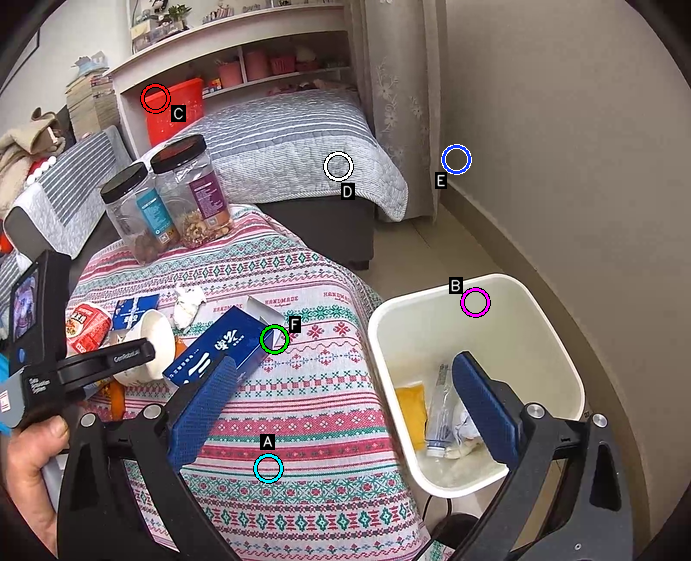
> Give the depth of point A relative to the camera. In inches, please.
7
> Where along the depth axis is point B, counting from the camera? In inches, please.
13
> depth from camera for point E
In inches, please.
29
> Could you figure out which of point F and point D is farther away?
point D
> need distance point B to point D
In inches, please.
12
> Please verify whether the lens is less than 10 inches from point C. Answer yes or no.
no
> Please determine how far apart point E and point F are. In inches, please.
31
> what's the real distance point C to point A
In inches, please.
34
